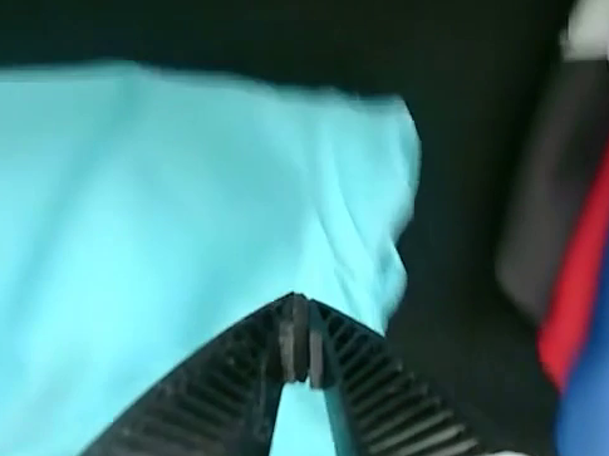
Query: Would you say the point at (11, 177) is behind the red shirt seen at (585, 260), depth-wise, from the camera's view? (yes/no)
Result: yes
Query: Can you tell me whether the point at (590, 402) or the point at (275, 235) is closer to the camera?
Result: the point at (590, 402)
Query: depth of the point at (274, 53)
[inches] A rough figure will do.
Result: 8 inches
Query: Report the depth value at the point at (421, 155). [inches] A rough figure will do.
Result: 8 inches
